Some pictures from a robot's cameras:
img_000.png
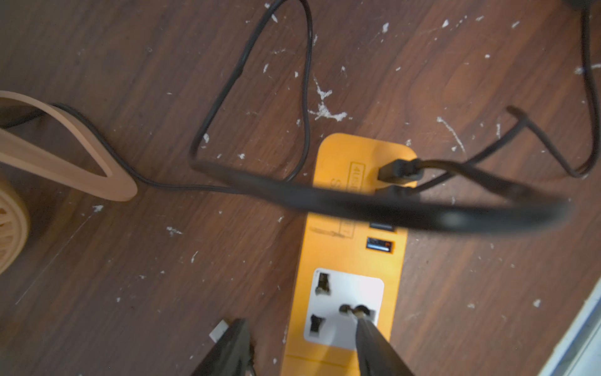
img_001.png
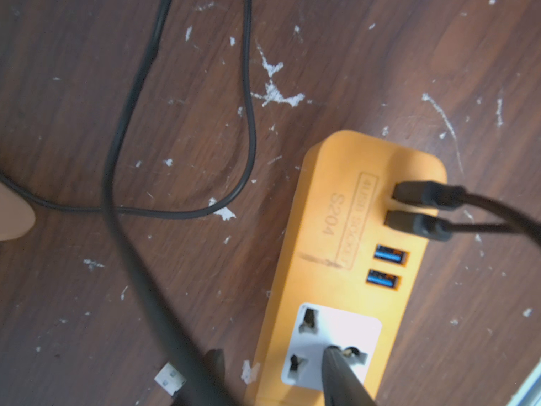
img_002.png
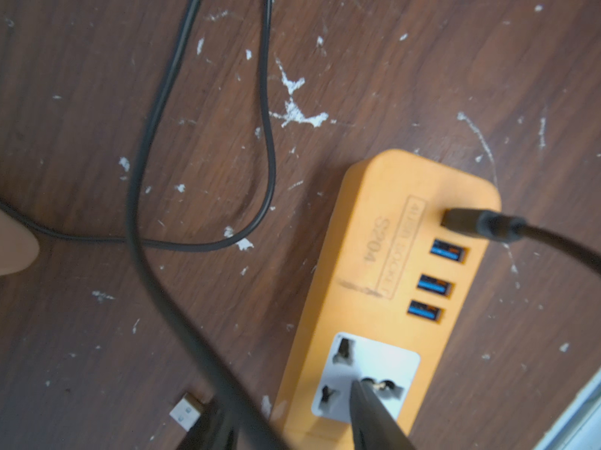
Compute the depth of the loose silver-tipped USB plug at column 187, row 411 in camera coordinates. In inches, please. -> 4.7 in
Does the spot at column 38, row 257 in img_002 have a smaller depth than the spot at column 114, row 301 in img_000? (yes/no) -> yes
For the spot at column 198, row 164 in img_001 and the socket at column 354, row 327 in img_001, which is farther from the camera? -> the spot at column 198, row 164 in img_001
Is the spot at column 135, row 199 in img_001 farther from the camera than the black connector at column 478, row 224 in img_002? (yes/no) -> yes
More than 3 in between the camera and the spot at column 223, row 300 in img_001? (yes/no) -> yes
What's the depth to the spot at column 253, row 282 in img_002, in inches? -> 4.8 in
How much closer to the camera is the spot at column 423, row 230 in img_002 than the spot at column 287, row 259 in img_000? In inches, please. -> 1.8 in
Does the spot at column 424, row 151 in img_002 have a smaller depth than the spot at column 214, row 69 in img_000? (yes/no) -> yes
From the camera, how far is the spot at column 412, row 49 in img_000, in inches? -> 5.9 in
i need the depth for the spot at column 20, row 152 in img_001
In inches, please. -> 4.8 in
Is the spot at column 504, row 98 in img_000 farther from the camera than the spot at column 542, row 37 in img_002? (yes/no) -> yes
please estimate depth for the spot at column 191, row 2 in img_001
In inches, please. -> 4.8 in
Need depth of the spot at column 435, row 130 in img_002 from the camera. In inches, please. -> 4.8 in
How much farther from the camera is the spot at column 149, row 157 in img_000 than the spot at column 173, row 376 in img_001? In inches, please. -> 0.8 in
